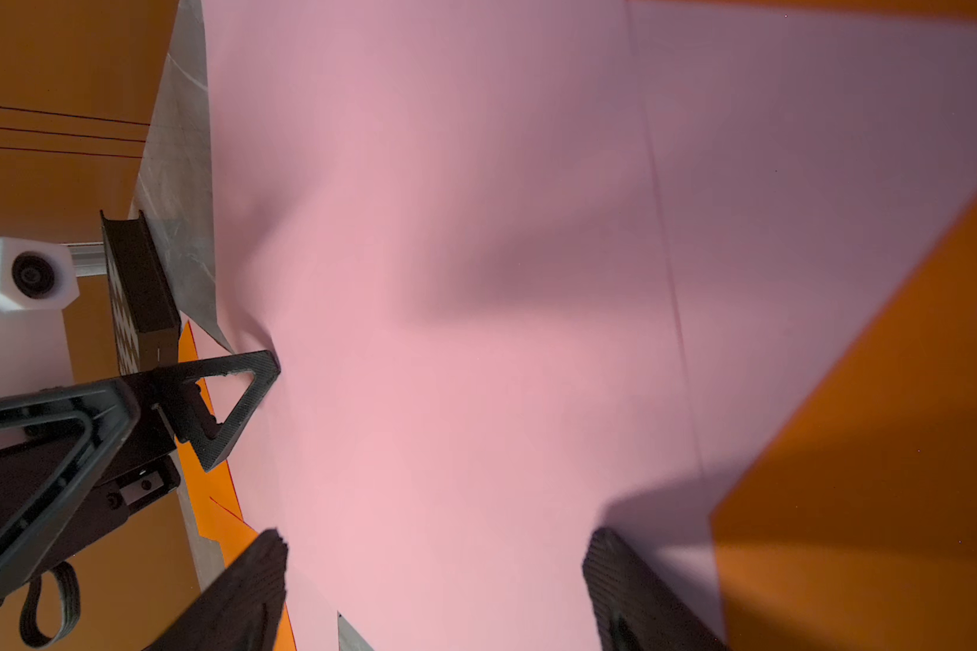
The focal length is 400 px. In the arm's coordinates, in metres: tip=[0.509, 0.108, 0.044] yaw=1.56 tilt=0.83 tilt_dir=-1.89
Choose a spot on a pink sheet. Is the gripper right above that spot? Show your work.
Pink sheet: pixel (454, 224)
Where the gripper would land: (521, 488)
Error right in the image ≈ -0.026 m
Error up in the image ≈ 0.071 m
Image right, in the arm's axes = (cos(yaw), sin(yaw)) = (cos(1.56), sin(1.56)) = (0.011, 1.000)
Image up, in the arm's axes = (-sin(yaw), cos(yaw)) = (-1.000, 0.011)
Move = error right × image right + error up × image up = -0.026 × (0.011, 1.000) + 0.071 × (-1.000, 0.011) = (-0.071, -0.025) m
Goal = tip + move = (0.509, 0.108) + (-0.071, -0.025) = (0.438, 0.083) m
Distance to move = √((-0.071)² + (-0.025)²) = 0.075 m
Lined up (within 0.02 m)? 0.075 ≥ 0.02, so no
